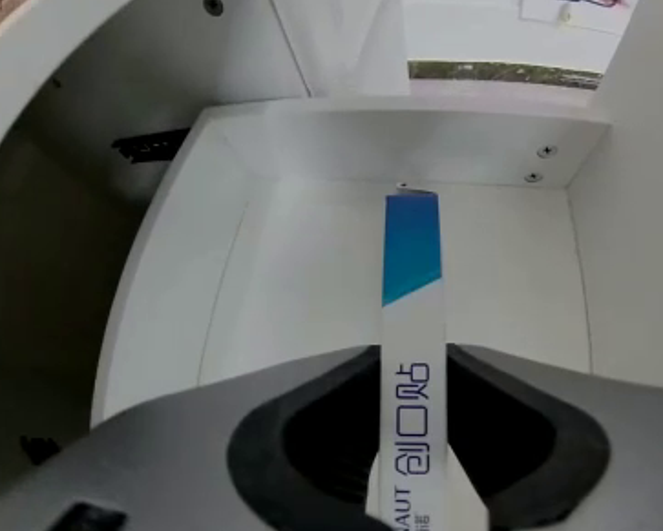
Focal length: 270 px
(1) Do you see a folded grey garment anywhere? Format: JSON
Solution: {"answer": false}
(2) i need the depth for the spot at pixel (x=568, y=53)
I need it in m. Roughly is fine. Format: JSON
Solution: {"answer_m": 0.63}
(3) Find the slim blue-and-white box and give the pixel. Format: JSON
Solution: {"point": [413, 250]}
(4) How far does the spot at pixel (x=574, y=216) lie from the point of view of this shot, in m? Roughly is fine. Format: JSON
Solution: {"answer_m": 0.16}
